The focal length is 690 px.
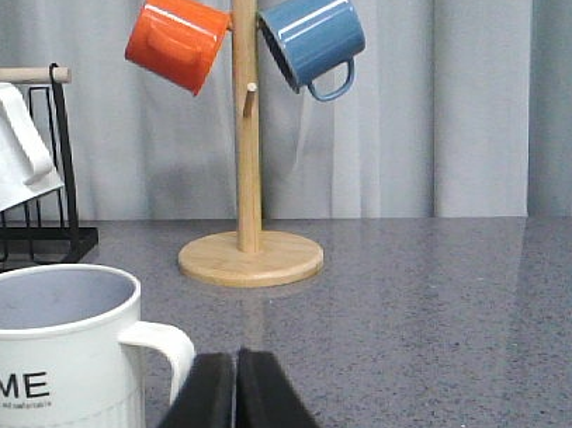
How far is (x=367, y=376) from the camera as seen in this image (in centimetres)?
42.3

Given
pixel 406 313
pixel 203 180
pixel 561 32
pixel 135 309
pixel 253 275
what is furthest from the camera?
pixel 203 180

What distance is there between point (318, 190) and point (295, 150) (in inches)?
1.99

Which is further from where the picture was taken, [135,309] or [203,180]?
[203,180]

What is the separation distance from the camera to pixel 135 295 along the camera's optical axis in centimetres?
29.1

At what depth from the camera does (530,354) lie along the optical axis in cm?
45.5

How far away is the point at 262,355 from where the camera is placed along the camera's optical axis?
10.8 cm

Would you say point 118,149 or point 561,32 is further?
point 118,149

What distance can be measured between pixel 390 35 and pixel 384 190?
163 mm

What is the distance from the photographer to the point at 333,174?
2.495ft

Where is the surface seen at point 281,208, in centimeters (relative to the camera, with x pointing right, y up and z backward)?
(-0.5, 0.6, -78.0)

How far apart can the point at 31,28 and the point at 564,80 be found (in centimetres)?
55.7

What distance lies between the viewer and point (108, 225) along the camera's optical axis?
0.755m

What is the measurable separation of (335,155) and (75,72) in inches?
11.79

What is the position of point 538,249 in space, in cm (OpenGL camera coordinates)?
(23.2, -3.3, -66.1)

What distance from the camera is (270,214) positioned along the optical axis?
783mm

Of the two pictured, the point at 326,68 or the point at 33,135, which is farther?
the point at 326,68

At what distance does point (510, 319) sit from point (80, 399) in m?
0.341

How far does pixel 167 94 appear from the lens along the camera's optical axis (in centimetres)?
75.4

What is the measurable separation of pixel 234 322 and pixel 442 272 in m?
0.199

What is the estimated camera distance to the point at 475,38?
2.333 ft

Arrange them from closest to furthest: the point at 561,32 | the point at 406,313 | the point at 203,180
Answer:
the point at 406,313
the point at 561,32
the point at 203,180

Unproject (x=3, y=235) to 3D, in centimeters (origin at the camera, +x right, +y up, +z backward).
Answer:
(-26.6, -2.0, -63.6)
